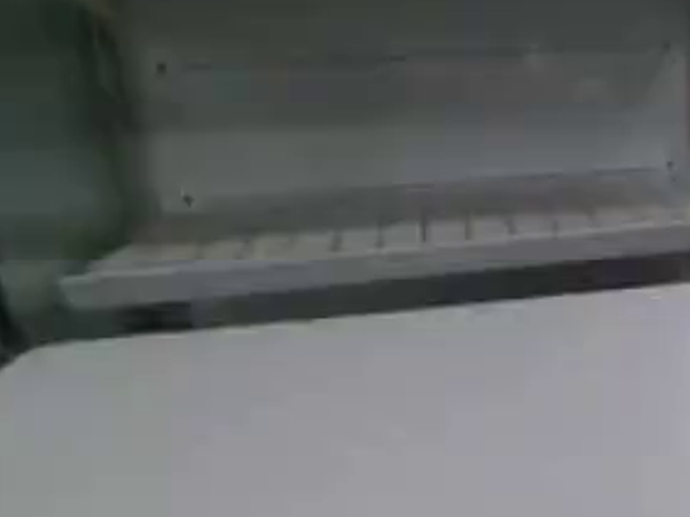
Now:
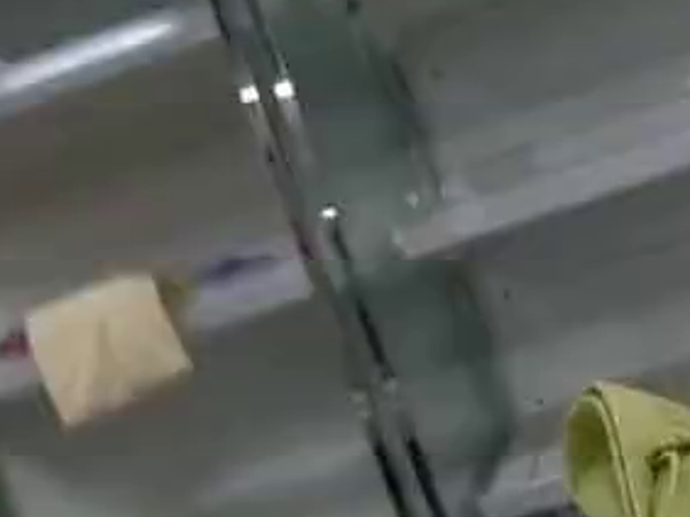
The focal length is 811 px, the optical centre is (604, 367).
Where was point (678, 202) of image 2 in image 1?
[377, 17]
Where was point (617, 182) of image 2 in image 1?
out of view
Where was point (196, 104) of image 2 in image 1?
out of view
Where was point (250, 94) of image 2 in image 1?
out of view
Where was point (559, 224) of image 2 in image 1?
[235, 3]
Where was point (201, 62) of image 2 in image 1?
out of view
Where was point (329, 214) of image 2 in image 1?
out of view
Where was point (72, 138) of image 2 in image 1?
out of view
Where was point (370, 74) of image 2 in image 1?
out of view
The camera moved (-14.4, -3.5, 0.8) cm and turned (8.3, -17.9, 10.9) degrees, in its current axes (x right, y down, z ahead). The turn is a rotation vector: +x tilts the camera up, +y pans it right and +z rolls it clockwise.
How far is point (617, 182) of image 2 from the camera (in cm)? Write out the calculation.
In image 1: out of view, so can't triangulate
Depth by eye ≈ 98.4 cm
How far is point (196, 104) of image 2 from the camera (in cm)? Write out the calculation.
In image 1: out of view, so can't triangulate
Depth by eye ≈ 119.6 cm
